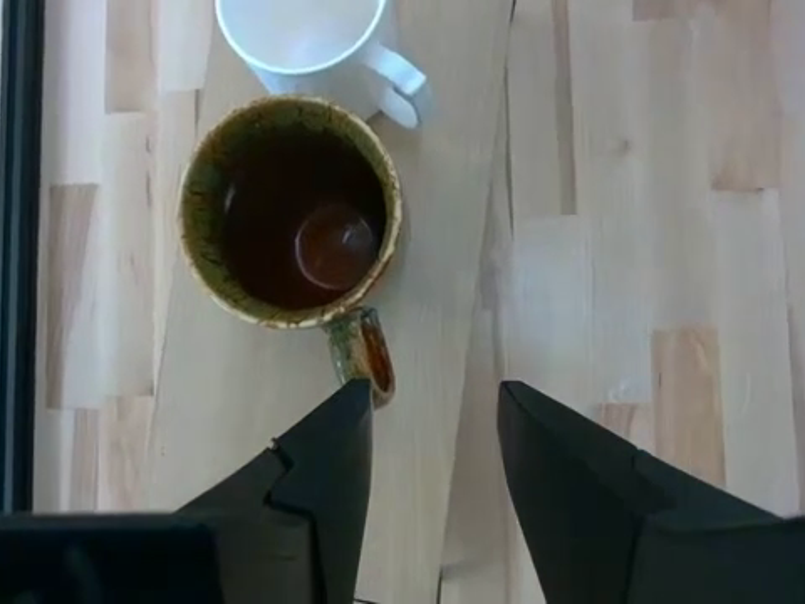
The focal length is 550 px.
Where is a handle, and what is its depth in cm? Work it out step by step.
Location: (403, 91)
Edges: (363, 57), (427, 113)
Apparent size = sqrt((427 - 363)**2 + (113 - 57)**2) = 85 px
True size ~ 4.3 cm
Depth = focal length * true size / apparent size = 550 * 4.3 / 85 = 27.8 cm
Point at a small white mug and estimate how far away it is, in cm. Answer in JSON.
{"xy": [312, 44], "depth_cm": 27.3}
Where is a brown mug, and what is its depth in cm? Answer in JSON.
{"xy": [265, 119], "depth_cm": 24.1}
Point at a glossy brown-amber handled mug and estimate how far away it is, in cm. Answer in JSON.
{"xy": [265, 225], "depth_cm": 30.5}
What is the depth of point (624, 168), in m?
0.372
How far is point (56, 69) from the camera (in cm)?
43.8
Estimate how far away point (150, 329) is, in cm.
40.8
